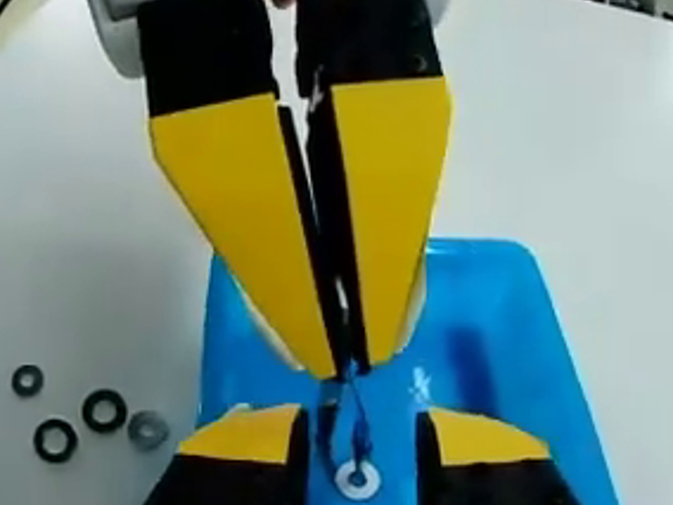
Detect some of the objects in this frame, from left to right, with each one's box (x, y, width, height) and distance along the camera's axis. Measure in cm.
1. black rubber ring: [12, 365, 33, 33], 16.3 cm
2. silver metal washer: [128, 410, 43, 43], 16.2 cm
3. silver metal washer: [334, 460, 48, 40], 16.0 cm

